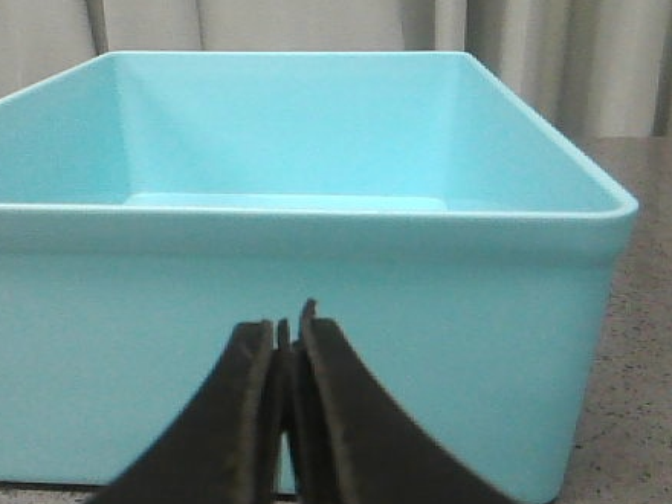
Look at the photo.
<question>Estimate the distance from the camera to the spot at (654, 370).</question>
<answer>12.8 in</answer>
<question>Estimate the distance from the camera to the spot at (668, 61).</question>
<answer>27.8 in</answer>
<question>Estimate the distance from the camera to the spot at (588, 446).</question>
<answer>10.9 in</answer>
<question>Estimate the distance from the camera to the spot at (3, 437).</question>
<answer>9.4 in</answer>
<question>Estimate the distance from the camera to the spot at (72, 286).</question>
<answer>8.3 in</answer>
